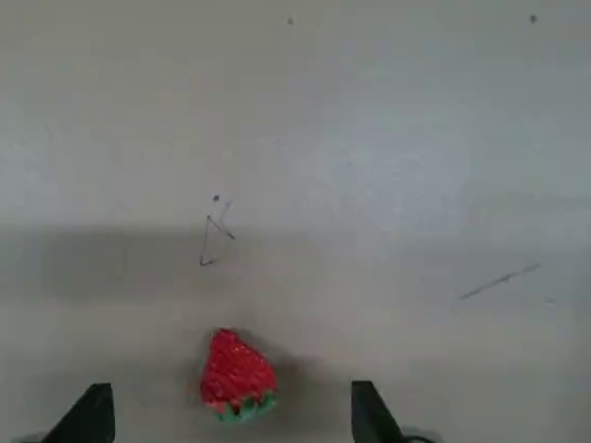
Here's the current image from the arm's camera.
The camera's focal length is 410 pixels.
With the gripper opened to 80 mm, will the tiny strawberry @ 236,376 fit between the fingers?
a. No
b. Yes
b.
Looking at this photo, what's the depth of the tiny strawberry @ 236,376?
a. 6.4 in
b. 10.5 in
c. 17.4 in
a.
